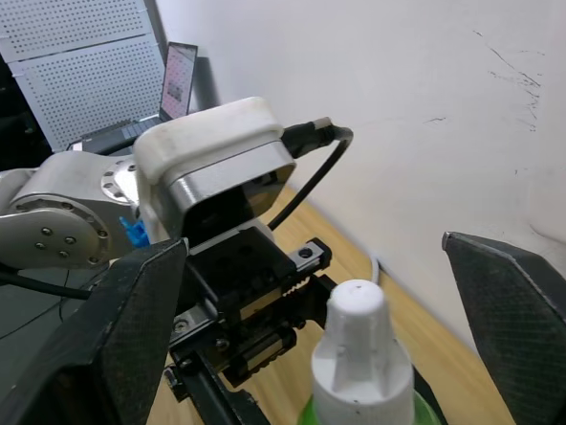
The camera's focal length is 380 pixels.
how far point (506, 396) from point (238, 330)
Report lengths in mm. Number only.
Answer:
100
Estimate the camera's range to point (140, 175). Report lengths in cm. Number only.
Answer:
12.0
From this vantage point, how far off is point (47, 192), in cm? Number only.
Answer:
20.2
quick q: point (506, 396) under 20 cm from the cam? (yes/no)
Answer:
yes
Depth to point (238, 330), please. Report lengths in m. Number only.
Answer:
0.153
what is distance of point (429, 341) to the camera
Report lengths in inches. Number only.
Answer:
14.1
